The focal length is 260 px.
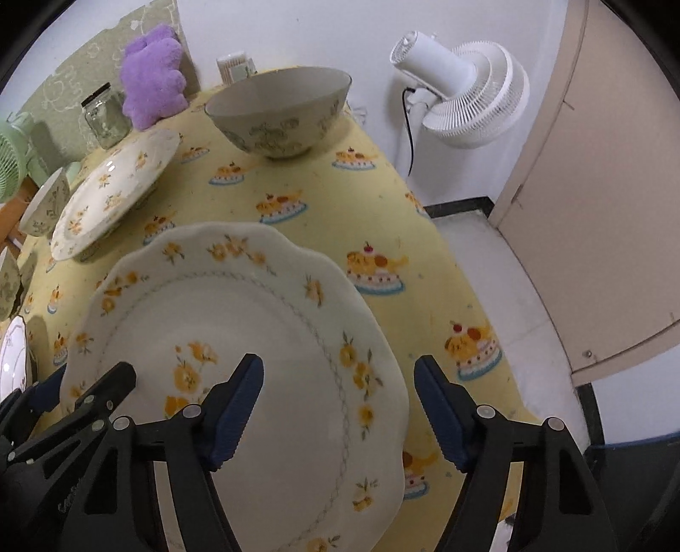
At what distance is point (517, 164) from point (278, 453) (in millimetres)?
1178

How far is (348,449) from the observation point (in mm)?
103

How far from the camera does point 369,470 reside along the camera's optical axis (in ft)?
0.29

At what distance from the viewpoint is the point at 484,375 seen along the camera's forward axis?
0.13 m

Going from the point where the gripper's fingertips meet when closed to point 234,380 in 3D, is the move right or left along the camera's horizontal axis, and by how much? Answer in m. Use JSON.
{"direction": "left", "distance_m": 0.041}

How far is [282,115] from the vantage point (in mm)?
145

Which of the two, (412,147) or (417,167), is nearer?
(412,147)

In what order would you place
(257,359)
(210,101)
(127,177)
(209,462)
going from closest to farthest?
(209,462)
(257,359)
(210,101)
(127,177)

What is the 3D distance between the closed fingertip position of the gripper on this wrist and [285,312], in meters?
0.04

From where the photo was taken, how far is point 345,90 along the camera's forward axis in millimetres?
156

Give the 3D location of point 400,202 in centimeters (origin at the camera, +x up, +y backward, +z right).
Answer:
(6.7, -18.6, 4.7)

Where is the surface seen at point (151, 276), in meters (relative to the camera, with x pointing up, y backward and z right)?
(0.009, -0.137, -0.119)

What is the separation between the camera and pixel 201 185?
209 millimetres

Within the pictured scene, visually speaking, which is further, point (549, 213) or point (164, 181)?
point (549, 213)

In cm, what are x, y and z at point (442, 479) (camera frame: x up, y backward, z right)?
(-9.6, -10.1, 5.3)

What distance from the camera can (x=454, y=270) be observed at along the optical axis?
0.16 m

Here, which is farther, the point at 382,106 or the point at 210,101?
the point at 382,106

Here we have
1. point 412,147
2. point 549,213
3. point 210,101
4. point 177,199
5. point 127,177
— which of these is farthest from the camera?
point 549,213

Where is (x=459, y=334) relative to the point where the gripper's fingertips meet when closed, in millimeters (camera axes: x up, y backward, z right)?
(11, -9, 69)

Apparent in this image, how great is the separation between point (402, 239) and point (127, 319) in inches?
7.66

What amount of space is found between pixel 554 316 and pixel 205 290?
123.2 cm

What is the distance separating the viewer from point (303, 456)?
4.22 inches

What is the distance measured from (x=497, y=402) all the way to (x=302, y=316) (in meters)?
0.12

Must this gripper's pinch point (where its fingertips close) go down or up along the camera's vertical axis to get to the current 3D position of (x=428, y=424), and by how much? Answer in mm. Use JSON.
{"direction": "down", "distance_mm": 32}

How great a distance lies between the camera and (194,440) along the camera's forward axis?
60mm

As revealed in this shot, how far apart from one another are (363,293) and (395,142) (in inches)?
27.77

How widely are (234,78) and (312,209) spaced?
0.39m
